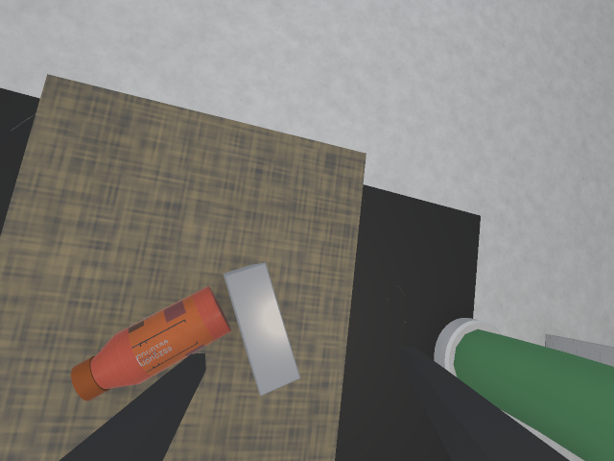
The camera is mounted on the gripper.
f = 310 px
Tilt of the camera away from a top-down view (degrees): 17
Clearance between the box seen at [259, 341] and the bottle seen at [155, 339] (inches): 0.3
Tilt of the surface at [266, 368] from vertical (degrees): 90
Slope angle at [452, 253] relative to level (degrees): 0
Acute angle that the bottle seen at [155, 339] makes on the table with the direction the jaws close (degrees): 26
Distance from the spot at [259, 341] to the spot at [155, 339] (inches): 3.9
